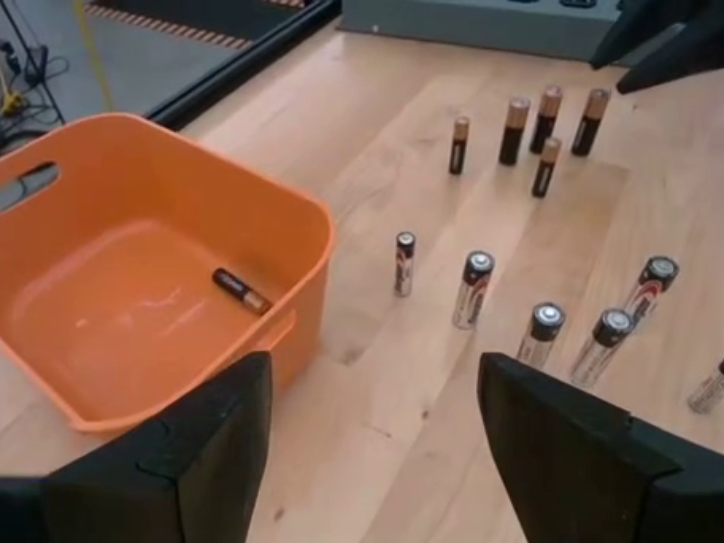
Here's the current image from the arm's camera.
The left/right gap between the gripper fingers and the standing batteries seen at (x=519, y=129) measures 12.1 centimeters to the right.
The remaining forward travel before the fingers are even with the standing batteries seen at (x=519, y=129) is 28.8 centimeters.
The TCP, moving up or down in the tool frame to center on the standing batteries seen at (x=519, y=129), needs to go 3.9 centimeters up.
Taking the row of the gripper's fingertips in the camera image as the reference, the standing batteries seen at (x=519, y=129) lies above it.
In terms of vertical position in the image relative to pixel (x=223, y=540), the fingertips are further up.
